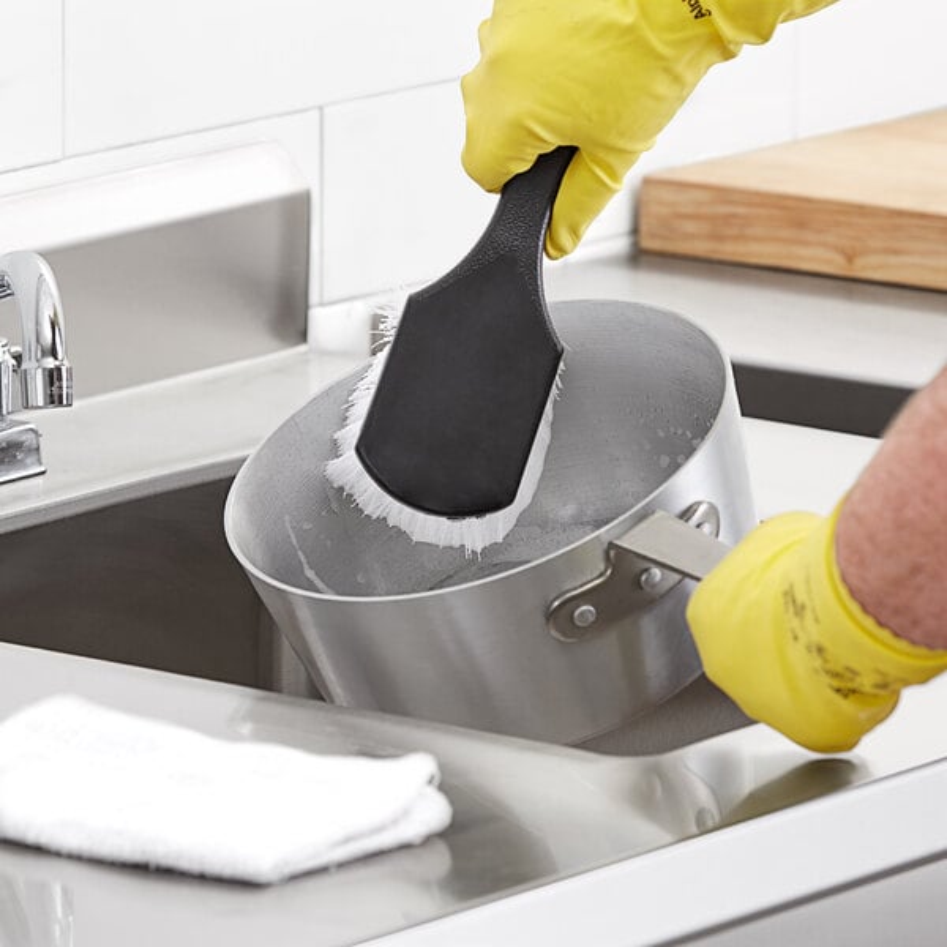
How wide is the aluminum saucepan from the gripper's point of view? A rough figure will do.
27 cm
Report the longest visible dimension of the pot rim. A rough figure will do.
27 cm
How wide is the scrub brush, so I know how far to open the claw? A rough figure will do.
10 cm
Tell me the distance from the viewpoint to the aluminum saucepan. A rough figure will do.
188 cm
